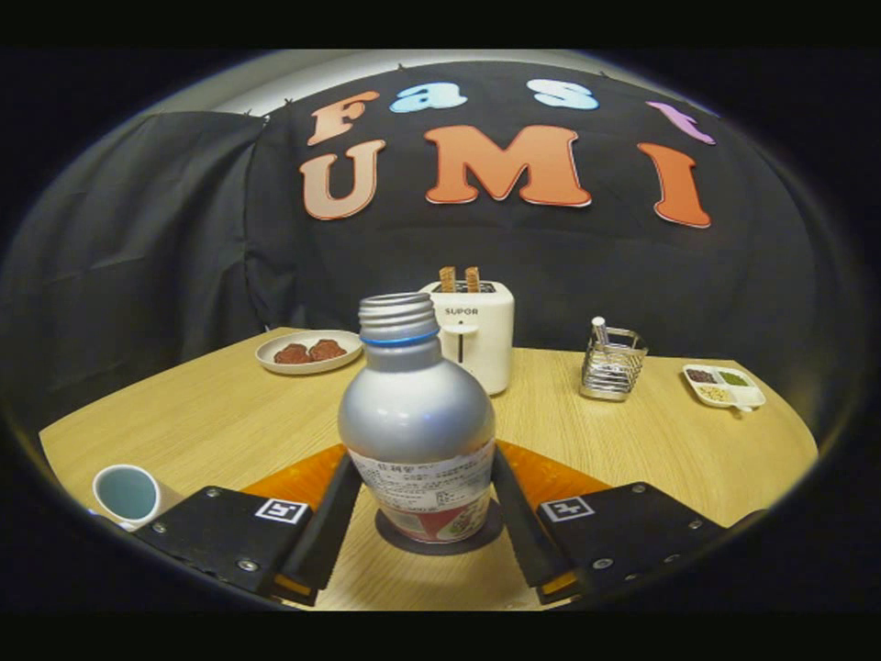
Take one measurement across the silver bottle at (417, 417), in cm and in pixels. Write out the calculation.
True span ≈ 5.9 cm
Endpoints: (339, 417), (494, 417)
Apparent span = 494 - 339 = 155 px
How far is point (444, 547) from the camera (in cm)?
17.1
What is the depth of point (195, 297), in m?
0.74
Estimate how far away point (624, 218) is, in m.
0.53
